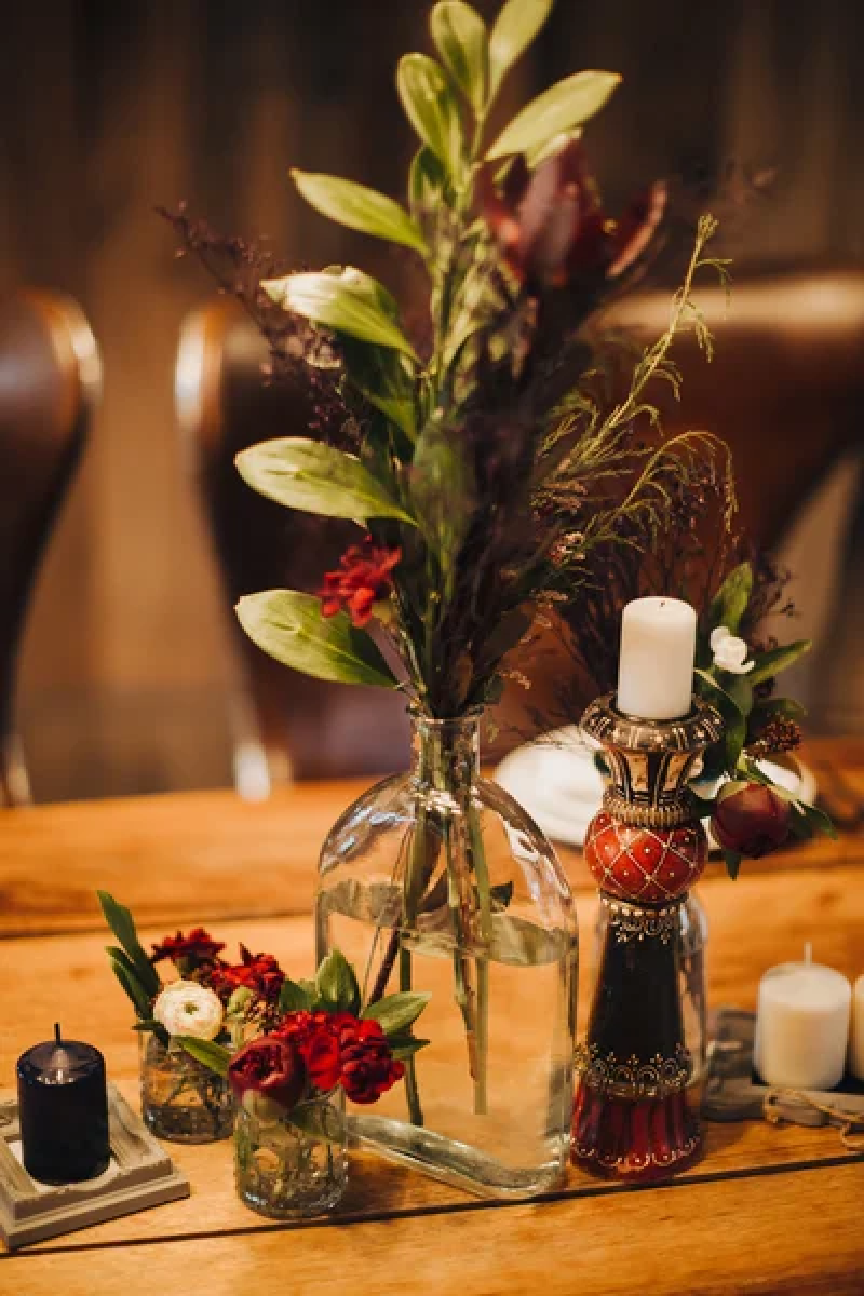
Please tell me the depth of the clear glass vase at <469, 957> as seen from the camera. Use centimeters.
140.3 centimeters
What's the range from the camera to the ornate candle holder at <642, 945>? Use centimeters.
143.0 centimeters
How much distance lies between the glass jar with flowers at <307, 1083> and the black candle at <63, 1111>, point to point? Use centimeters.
12.5 centimeters
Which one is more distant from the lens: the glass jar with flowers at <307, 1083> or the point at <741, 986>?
The point at <741, 986>
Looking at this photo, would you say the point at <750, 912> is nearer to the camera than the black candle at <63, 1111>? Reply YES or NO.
NO
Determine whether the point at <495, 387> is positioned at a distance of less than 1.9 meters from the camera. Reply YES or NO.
YES
